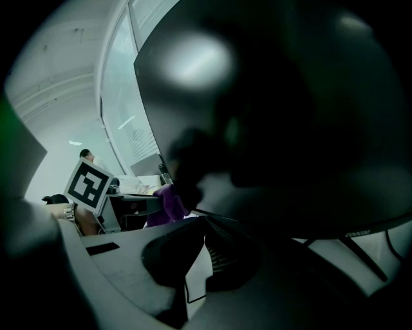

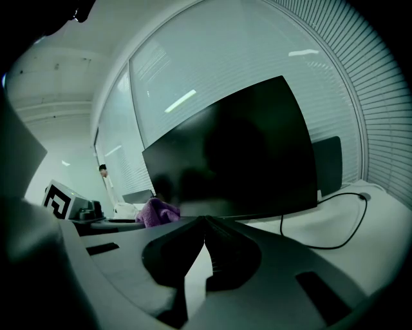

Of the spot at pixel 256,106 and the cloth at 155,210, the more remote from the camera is the spot at pixel 256,106.
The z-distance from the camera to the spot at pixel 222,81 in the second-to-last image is 7.0 centimeters.
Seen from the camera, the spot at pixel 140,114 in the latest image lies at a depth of 59.3 centimeters.
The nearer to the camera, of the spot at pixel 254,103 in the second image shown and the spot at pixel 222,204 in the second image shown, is the spot at pixel 254,103 in the second image shown.
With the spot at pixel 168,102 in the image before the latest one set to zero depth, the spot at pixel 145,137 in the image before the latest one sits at 37.6 centimeters.
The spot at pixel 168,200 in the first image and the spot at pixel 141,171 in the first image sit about 64.2 centimeters from each other.
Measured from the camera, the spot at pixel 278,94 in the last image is 17.0 centimeters away.
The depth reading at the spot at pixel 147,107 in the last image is 55.2 centimeters.
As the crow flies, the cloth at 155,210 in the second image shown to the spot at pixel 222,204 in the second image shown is 21.9 centimeters.
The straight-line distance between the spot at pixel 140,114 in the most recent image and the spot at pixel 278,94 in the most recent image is 80.9 centimeters.
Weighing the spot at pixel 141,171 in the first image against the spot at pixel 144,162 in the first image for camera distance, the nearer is the spot at pixel 144,162 in the first image.
